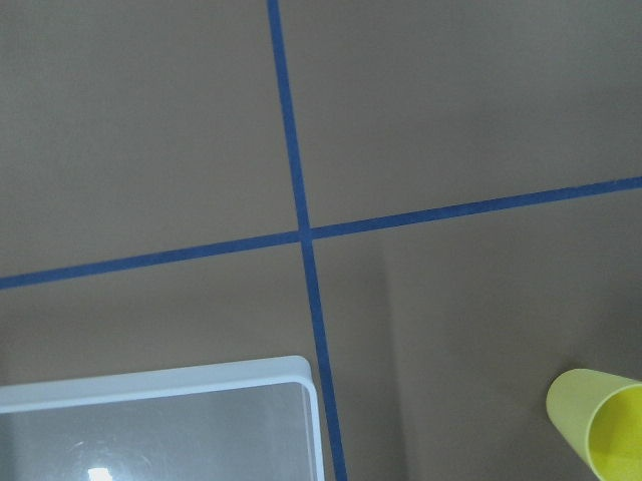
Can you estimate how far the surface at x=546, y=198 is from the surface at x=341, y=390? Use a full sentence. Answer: A straight line from the surface at x=341, y=390 to the surface at x=546, y=198 would be 0.239m long.
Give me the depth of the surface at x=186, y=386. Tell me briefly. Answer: The camera depth at the surface at x=186, y=386 is 0.308m.
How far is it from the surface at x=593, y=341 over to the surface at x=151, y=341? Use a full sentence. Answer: distance from the surface at x=593, y=341 to the surface at x=151, y=341 is roughly 0.376m
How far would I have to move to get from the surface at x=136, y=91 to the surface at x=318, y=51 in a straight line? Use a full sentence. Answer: The real-world distance between the surface at x=136, y=91 and the surface at x=318, y=51 is approximately 0.162m.
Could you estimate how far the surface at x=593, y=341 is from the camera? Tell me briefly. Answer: The surface at x=593, y=341 lies at roughly 0.395m from the camera.
